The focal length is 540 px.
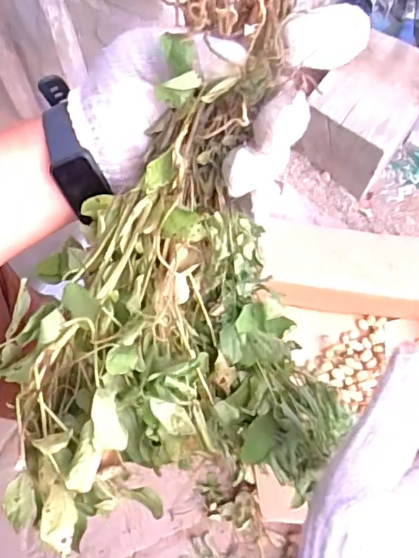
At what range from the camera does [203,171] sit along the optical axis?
0.920 feet

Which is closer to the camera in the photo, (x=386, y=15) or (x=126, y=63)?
(x=126, y=63)

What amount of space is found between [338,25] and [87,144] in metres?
0.141

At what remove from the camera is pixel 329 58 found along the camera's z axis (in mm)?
273

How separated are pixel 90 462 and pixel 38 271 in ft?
0.377

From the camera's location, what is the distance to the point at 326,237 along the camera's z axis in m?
0.791

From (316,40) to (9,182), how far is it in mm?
175

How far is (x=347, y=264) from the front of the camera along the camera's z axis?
2.567ft

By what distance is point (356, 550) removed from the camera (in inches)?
8.77

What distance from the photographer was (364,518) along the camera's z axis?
0.227 meters

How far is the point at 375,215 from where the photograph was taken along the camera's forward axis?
38.39 inches

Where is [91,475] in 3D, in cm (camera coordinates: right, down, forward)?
(-6.1, 10.1, 27.2)

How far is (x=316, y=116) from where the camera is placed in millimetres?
891

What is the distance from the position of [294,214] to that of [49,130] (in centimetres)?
64.2

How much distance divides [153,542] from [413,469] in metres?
0.561

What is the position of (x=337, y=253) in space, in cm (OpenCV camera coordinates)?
(18.6, -3.8, 78.5)

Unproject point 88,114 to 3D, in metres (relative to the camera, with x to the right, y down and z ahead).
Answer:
(-0.064, -0.087, 0.280)

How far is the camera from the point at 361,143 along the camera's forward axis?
87.4cm

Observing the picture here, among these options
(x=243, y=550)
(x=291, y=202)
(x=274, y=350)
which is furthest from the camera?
(x=291, y=202)

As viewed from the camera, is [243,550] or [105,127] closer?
[105,127]

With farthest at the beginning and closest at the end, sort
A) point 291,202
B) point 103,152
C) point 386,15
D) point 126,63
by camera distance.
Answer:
point 386,15 > point 291,202 > point 103,152 > point 126,63

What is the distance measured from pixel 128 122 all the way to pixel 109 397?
14.4cm

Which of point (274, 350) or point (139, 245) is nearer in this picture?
point (139, 245)
